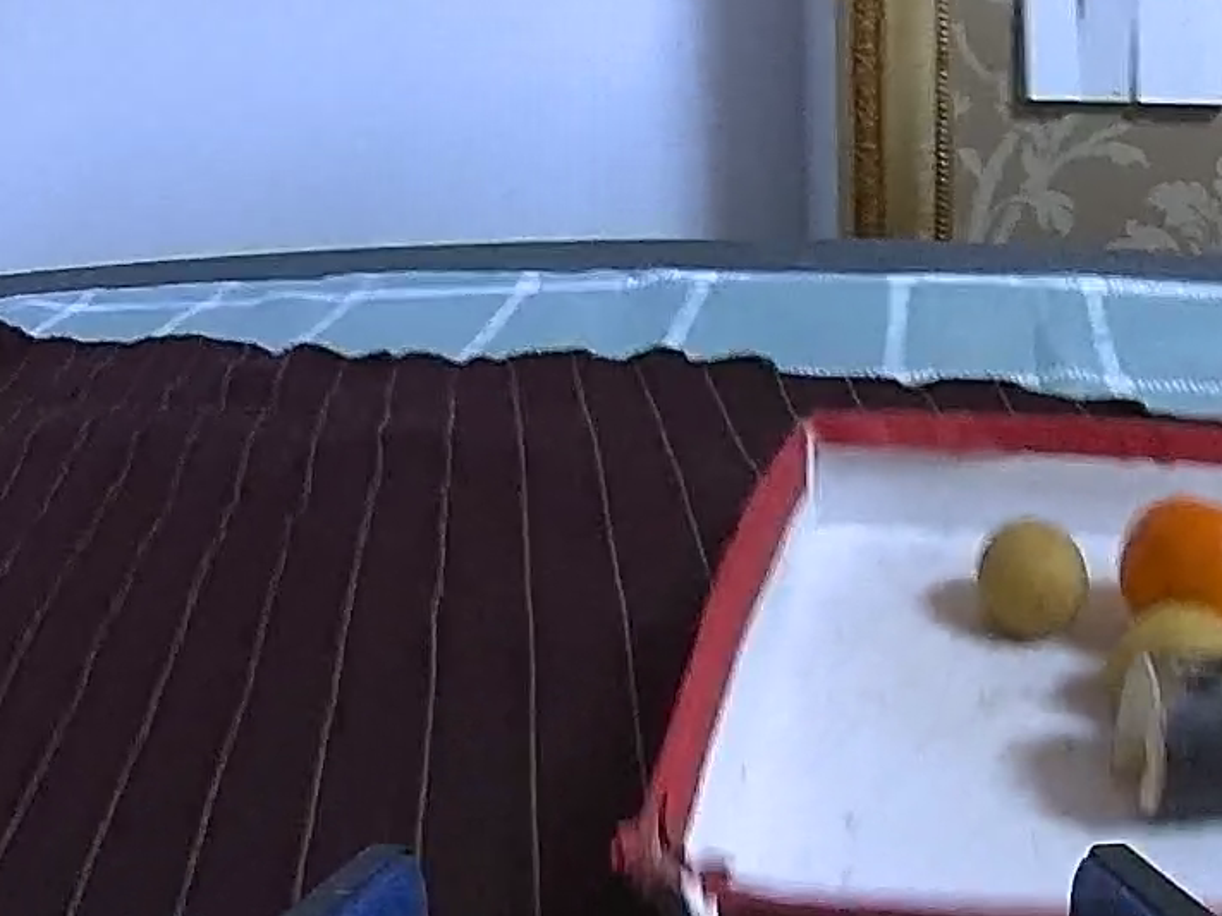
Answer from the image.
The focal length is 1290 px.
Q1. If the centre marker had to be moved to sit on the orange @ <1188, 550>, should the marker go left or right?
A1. right

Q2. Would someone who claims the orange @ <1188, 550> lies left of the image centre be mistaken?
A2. yes

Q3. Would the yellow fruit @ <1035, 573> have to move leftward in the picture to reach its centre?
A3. yes

